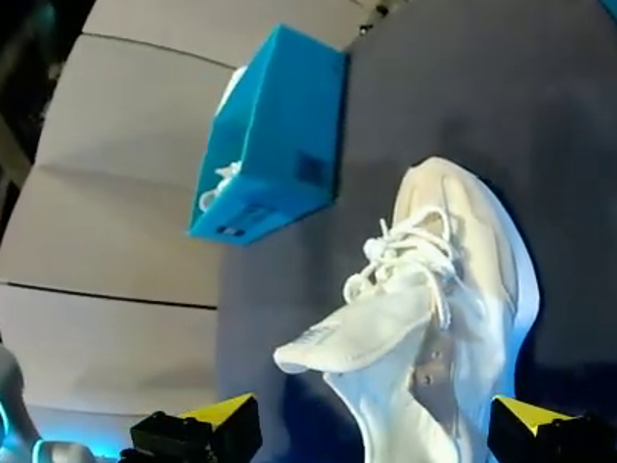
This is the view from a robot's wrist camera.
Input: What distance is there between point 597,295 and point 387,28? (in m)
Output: Roughly 0.49 metres
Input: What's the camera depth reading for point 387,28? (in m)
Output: Roughly 0.45 metres
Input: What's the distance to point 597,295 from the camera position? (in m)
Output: Roughly 0.15 metres
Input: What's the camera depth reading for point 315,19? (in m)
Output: Roughly 1.91 metres
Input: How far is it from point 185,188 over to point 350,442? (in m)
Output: Roughly 1.80 metres
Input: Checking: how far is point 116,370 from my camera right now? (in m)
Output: Roughly 1.43 metres
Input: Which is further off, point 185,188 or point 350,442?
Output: Point 185,188
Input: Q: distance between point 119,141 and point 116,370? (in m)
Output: Roughly 1.26 metres
